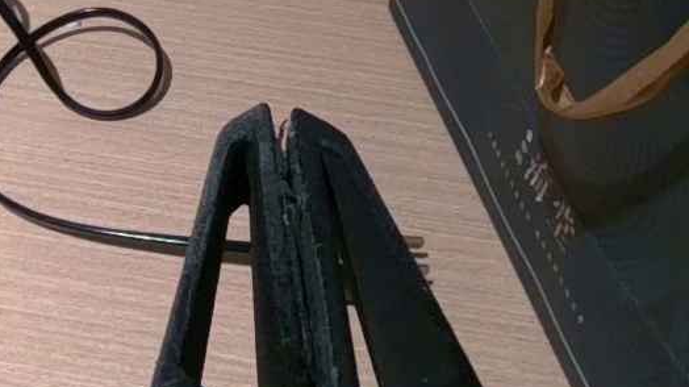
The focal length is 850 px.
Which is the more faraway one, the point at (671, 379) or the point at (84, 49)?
The point at (84, 49)

